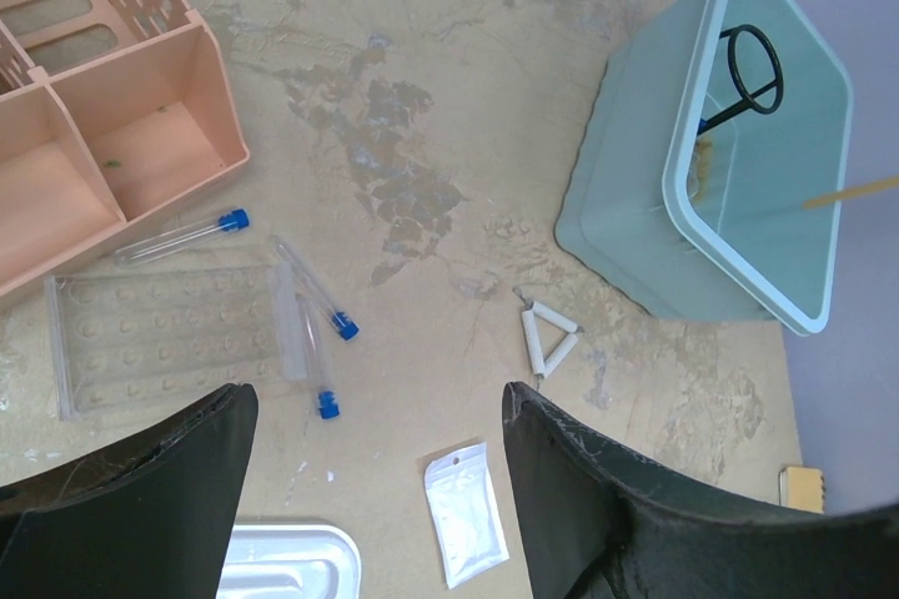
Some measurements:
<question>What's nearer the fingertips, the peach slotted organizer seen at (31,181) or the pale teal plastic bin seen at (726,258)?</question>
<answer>the peach slotted organizer</answer>
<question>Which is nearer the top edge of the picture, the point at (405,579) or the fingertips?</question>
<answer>the fingertips</answer>
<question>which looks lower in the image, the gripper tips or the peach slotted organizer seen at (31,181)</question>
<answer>the gripper tips</answer>
